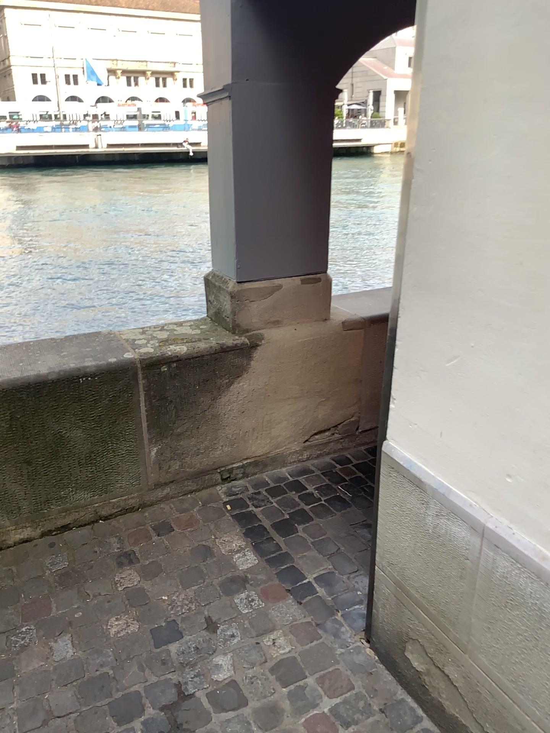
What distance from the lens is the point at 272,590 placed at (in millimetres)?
2135

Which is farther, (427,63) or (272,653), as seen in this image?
(272,653)

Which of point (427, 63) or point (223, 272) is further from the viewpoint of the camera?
point (223, 272)

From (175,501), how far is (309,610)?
0.85 metres

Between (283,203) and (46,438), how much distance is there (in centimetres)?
135

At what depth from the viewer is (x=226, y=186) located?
250 cm

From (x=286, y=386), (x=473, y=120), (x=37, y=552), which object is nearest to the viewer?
(x=473, y=120)

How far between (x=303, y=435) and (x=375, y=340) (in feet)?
1.87

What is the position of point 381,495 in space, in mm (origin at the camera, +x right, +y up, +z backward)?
(299, -382, -1700)

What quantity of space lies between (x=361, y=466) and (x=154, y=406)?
1047 mm

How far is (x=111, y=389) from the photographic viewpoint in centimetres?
239

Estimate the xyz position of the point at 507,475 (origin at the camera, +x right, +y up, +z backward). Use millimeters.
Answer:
(492, -247, -1286)

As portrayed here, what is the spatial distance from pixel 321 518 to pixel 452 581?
3.55 ft

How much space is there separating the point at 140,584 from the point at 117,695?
459 mm

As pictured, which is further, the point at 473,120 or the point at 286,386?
the point at 286,386

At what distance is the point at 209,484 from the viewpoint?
2.75m

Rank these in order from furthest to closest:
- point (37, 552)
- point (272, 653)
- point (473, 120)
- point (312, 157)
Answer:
point (312, 157), point (37, 552), point (272, 653), point (473, 120)

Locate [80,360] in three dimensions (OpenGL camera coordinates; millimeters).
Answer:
(-757, -9, -2383)

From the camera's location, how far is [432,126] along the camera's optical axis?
1357mm

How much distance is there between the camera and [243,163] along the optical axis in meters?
2.43

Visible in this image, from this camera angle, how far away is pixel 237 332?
2684 millimetres

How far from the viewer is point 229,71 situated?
7.62 feet

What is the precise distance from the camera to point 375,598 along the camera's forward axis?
1824 millimetres
